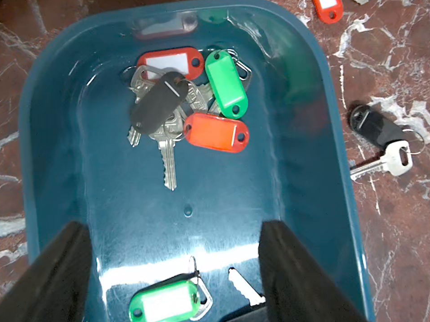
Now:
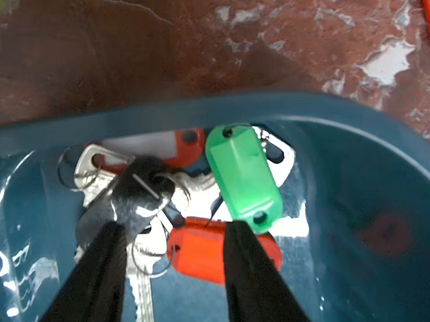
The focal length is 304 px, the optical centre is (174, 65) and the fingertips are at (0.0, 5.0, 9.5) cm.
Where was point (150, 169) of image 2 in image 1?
[174, 78]
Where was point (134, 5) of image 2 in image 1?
out of view
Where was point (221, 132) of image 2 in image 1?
[213, 56]
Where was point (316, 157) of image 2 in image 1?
[263, 71]
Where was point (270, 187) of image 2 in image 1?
[240, 91]
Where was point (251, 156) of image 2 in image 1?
[230, 71]
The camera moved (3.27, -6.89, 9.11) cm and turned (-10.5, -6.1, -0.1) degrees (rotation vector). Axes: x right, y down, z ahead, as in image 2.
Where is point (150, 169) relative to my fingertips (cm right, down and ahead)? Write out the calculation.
Same point in image 1: (174, 78)
Lens distortion: small
Corrected for the turn = (174, 78) rotated by (10.5, 6.1, 0.1) degrees = (207, 22)
Shift in y = 22 - 169 = -147 px
Pixels from centre = 22 - 65 = -43 px
Depth = (focal length × move down - pixels from centre × move ahead) / shift = (304 × (-6.89) - (-43) × 9.11) / (-147) = (-2094.56 - (-391.73)) / (-147) = -1702.83 / (-147) = 11.6 cm
Right of the camera ≈ -0.9 cm
Down from the camera ≈ 3.7 cm
Offset = (right, down, depth) - fingertips = (-0.9, 3.7, 11.6) - (0.0, 5.0, 9.5) = (-0.9, -1.3, 2.1) cm
Is that point where the fingertips would close? no
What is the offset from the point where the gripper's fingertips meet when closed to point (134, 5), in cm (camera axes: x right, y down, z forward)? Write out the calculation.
Same point in image 1: out of view, so can't triangulate
Depth ≈ 12.3 cm
Right of the camera = (x - centre x) × depth / focal length = (134 - 174) × 12.3 / 304 = -1.6 cm
Down from the camera = (y - centre y) × depth / focal length = (5 - 65) × 12.3 / 304 = -2.4 cm
Offset = (right, down, depth) - fingertips = (-1.6, -2.4, 12.3) - (0.0, 5.0, 9.5) = (-1.6, -7.4, 2.8) cm
Is that point where the fingertips would close? no
